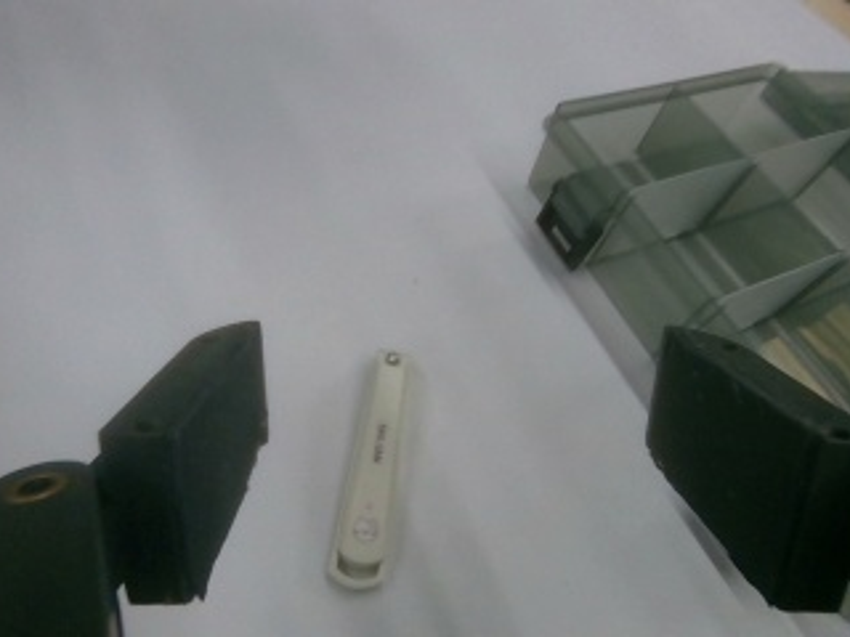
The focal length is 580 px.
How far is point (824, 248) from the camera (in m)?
0.204
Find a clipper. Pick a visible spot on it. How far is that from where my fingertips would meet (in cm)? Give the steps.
Where the fingertips would meet: pixel (451, 352), depth ≈ 11.2 cm
Clipper: pixel (375, 471), depth ≈ 16.5 cm
Ahead = object depth - fingertip depth = 16.5 - 11.2 = 5.3 cm
Right of the fingertips ≈ -1.7 cm
Down from the fingertips ≈ 3.7 cm
Total distance = √(ahead² + right² + down²) = √(5.3² + (-1.7)² + 3.7²) = 6.7 cm
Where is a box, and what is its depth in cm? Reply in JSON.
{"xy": [774, 226], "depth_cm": 21.9}
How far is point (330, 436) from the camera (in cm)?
18.0
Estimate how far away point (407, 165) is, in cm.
25.0
